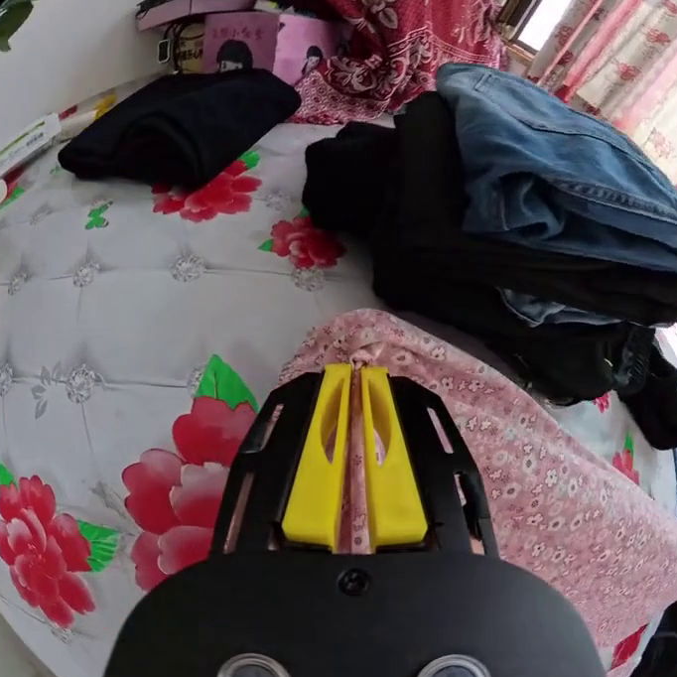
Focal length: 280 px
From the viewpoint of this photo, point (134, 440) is 16 cm away.
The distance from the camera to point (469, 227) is 15 cm.
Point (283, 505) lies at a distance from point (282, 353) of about 16 cm.
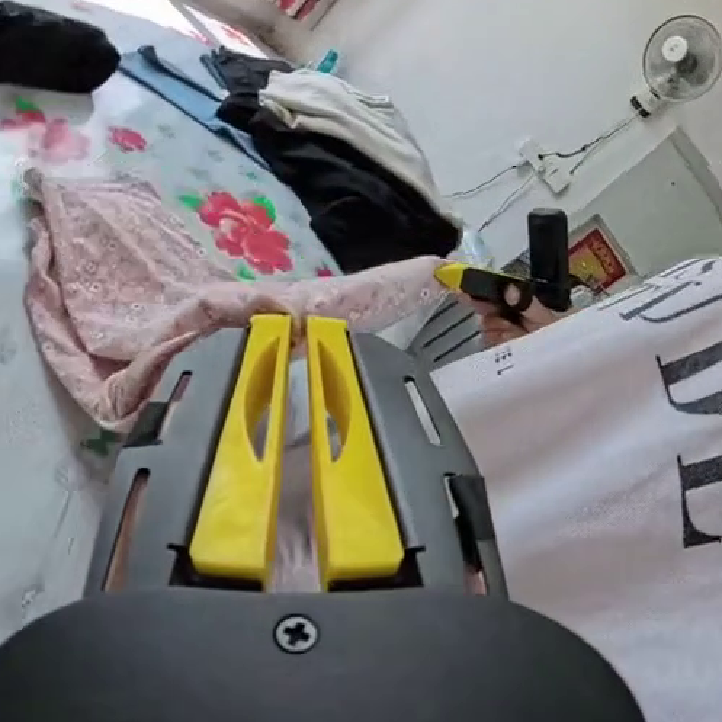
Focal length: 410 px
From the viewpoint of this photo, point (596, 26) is 135 cm away.
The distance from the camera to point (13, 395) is 23 cm.
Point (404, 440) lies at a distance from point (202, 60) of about 130 cm.
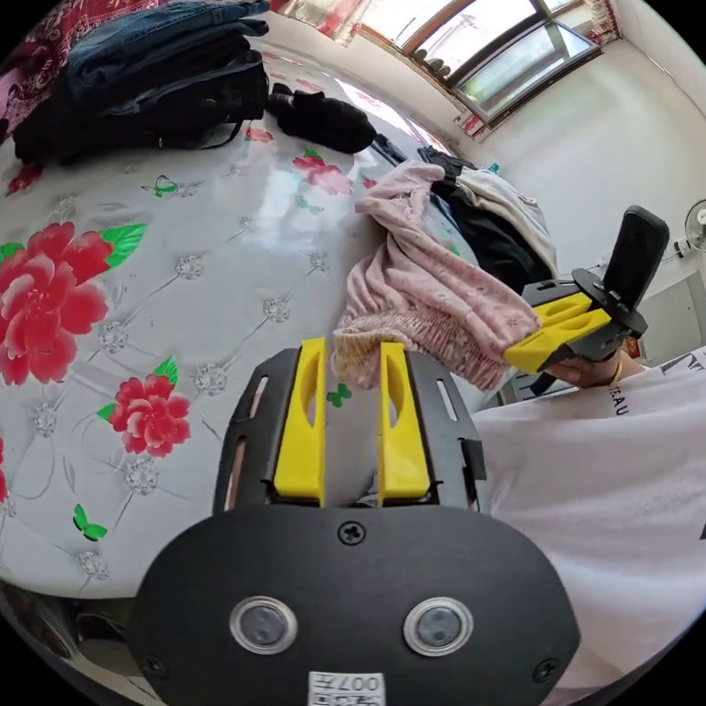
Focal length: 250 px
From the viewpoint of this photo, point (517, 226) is 68 cm away.
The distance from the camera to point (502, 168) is 147 cm.
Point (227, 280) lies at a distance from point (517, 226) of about 91 cm.
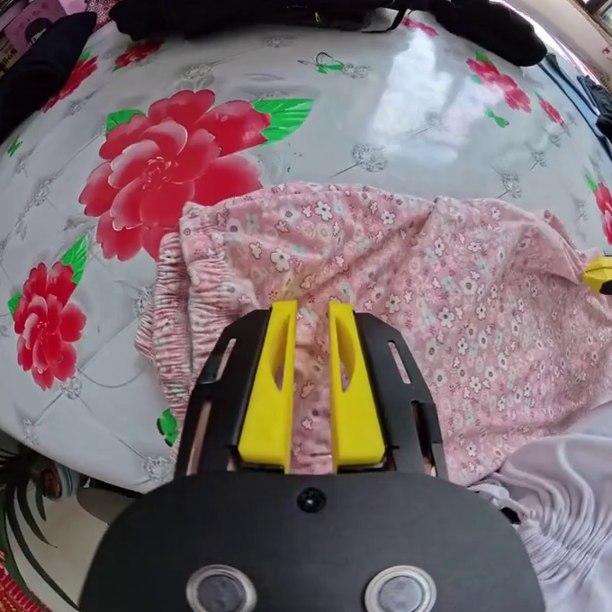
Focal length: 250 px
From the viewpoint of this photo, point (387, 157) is 20 cm away.
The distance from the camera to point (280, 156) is 19 cm.
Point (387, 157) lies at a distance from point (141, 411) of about 30 cm.
